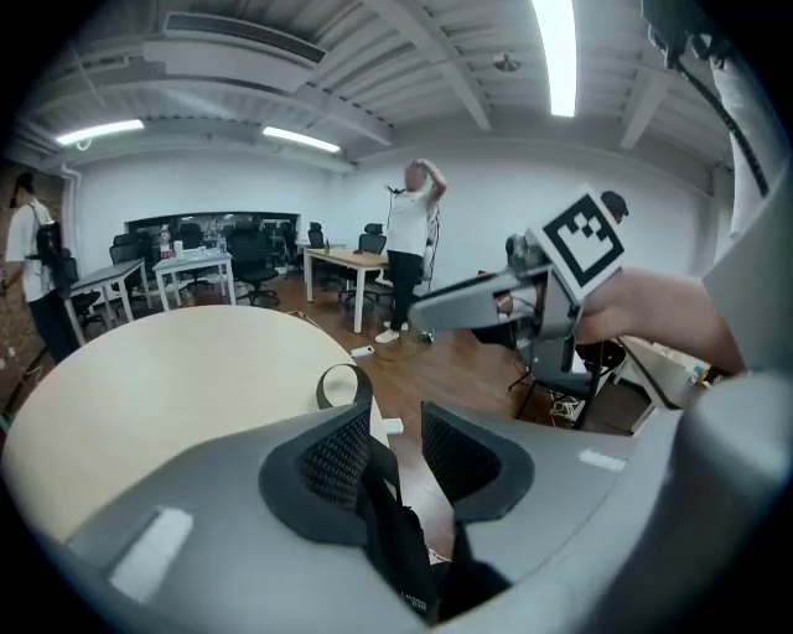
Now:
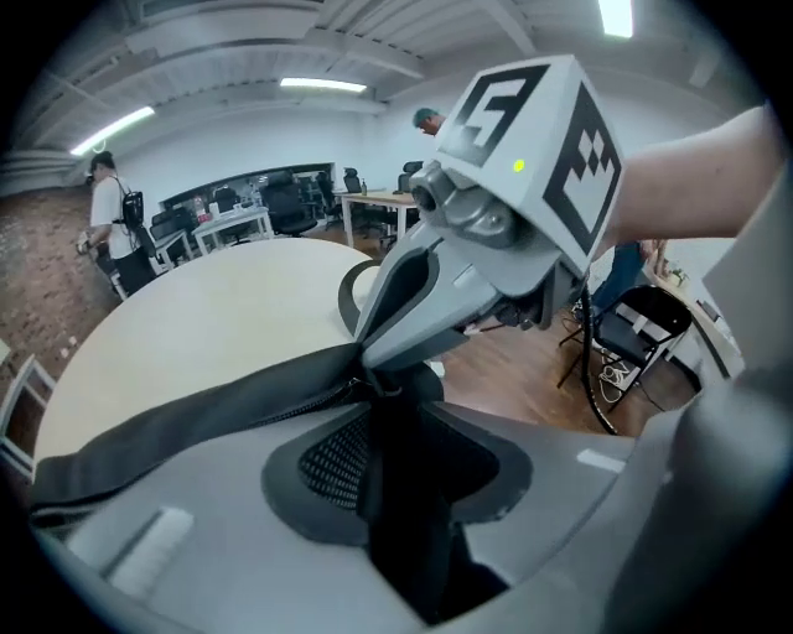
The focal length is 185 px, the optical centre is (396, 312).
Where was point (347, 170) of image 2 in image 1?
[312, 224]
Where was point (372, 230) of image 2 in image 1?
[331, 284]
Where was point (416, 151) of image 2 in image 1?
[376, 214]
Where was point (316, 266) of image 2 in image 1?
[288, 349]
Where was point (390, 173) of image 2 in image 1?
[351, 232]
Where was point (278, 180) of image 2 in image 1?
[244, 226]
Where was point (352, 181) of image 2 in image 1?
[316, 235]
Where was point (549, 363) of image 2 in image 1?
[501, 407]
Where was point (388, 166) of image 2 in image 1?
[350, 224]
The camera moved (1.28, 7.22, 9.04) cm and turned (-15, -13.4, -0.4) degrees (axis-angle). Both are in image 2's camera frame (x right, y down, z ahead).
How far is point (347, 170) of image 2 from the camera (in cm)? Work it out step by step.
Match in image 1: (312, 224)
Lens distortion: too large to triangulate
Estimated depth: about 265.2 cm
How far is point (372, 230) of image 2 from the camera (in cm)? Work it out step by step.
Match in image 1: (331, 284)
Lens distortion: small
With the camera's turn undone = (331, 284) rotated by (15, 13.4, 0.4) degrees = (374, 234)
Disparity in y = 234 - 230 = 4 px, too small to triangulate
Estimated depth: about 337.5 cm
